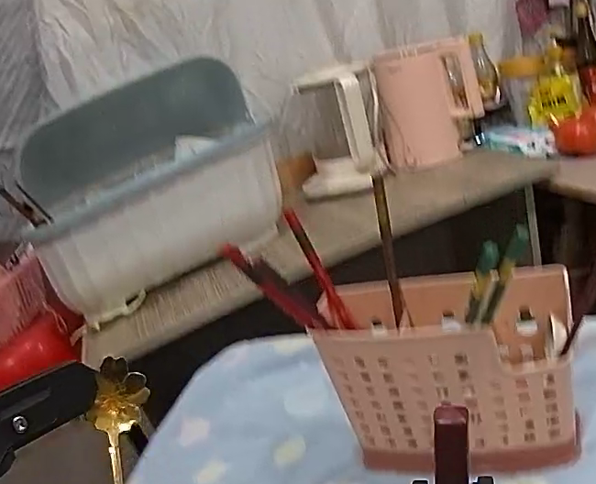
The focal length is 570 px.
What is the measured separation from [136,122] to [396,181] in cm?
47.9

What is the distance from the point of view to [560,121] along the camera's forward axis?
1.01m

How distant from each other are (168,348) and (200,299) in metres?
0.08

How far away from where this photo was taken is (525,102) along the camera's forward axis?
1124 millimetres

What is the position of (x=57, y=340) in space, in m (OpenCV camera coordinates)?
(-0.412, 0.141, 0.890)

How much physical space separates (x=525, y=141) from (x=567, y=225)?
0.607ft

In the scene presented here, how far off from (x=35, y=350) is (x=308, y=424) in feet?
1.87

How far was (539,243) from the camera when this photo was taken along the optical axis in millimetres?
1066

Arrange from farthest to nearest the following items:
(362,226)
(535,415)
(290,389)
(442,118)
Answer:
(442,118), (362,226), (290,389), (535,415)

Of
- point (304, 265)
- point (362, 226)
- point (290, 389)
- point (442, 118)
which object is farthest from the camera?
point (442, 118)

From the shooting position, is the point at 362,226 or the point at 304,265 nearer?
the point at 304,265

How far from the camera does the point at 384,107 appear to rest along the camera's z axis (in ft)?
3.42

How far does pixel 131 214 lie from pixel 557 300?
23.90 inches

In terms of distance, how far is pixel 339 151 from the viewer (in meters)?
1.06

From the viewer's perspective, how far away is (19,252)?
0.92m

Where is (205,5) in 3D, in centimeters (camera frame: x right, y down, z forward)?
(-19.6, -45.1, 101.4)

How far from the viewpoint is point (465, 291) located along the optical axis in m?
0.41

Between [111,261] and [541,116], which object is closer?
[111,261]

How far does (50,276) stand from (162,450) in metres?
0.37

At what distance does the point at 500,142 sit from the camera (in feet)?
3.45

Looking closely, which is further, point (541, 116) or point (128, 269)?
point (541, 116)

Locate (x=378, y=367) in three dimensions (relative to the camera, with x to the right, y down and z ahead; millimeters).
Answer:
(57, 89, 397)

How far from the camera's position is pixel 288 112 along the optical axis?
113.4 centimetres
